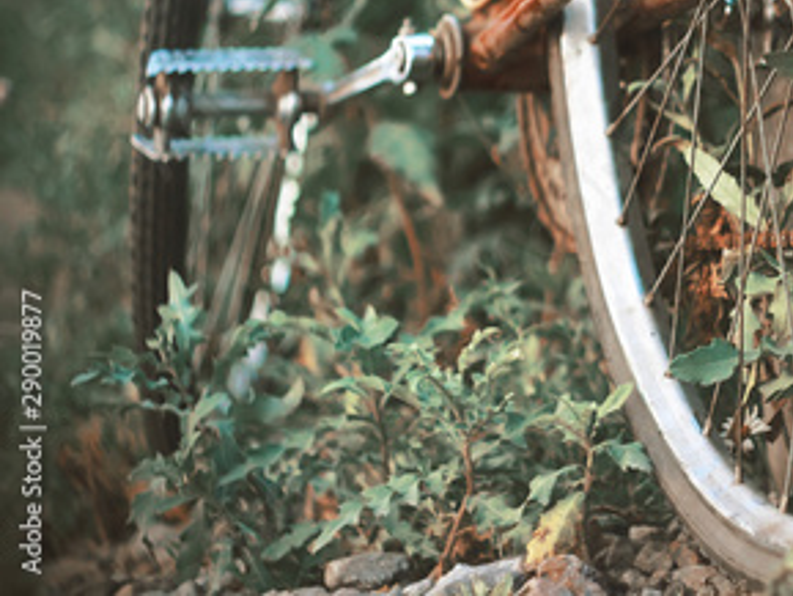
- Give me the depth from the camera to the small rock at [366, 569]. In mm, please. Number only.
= 1157
